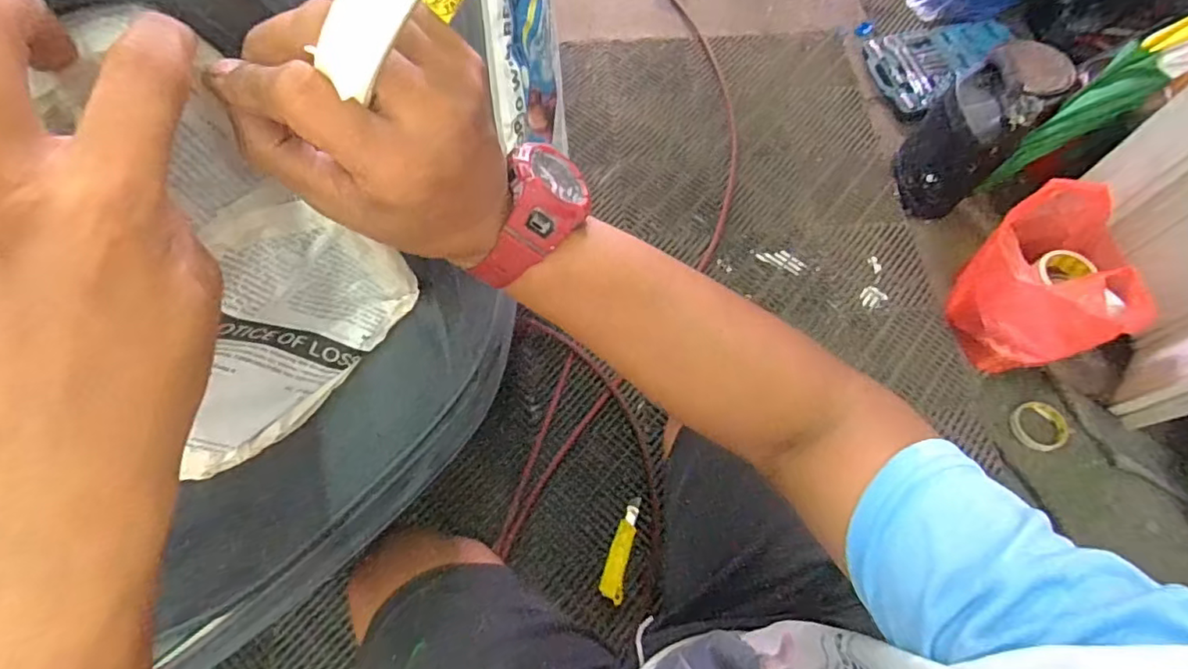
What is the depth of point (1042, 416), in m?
1.026
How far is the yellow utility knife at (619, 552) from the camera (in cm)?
92.5
